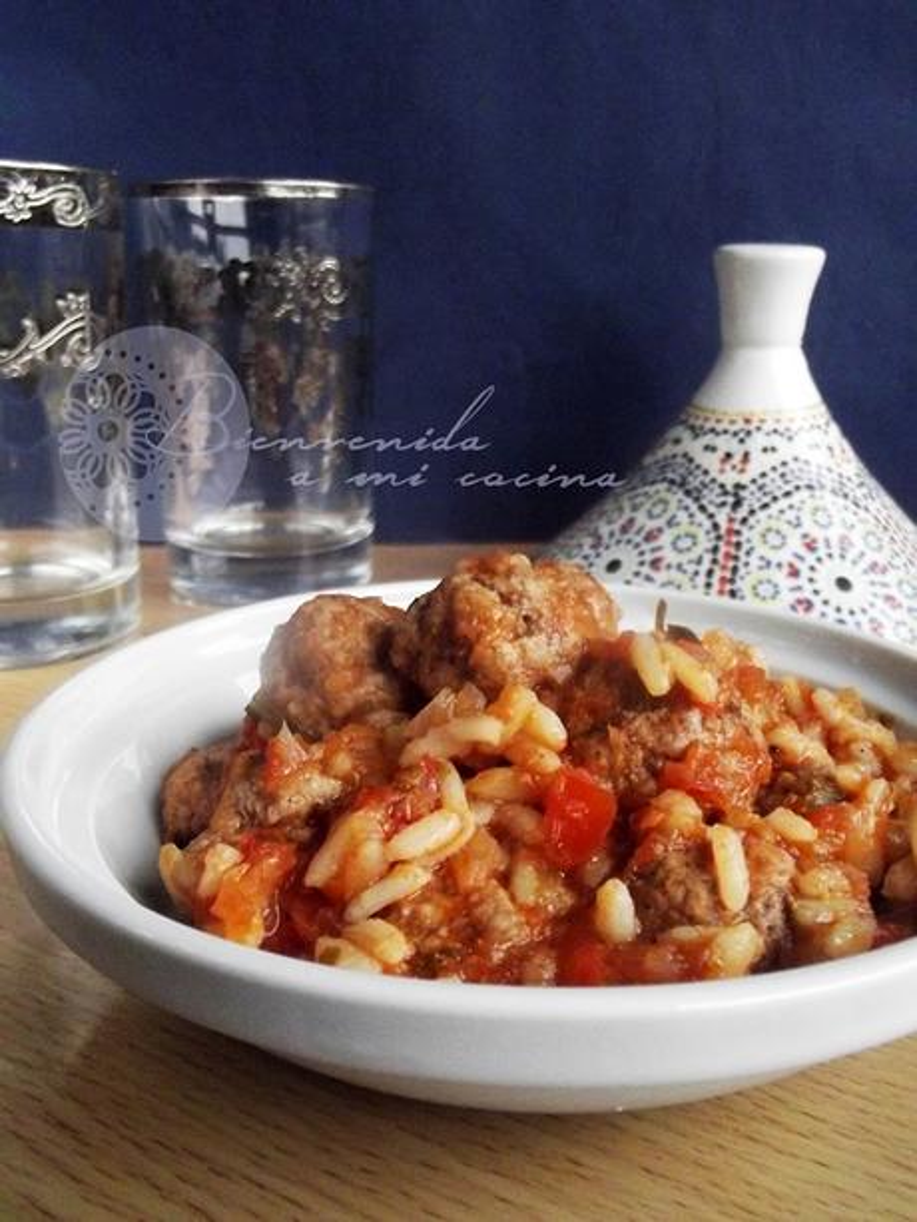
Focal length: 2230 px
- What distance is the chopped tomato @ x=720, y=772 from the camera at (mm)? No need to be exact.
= 338
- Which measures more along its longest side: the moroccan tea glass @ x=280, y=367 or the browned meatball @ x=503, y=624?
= moroccan tea glass
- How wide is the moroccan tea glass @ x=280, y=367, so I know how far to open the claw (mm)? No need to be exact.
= 54
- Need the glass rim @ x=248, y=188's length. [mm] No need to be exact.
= 54
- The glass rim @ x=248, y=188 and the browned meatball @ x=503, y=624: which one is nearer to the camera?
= browned meatball
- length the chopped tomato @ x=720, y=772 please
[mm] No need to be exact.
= 17
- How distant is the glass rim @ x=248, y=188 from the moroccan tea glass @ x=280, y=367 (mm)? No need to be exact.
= 42
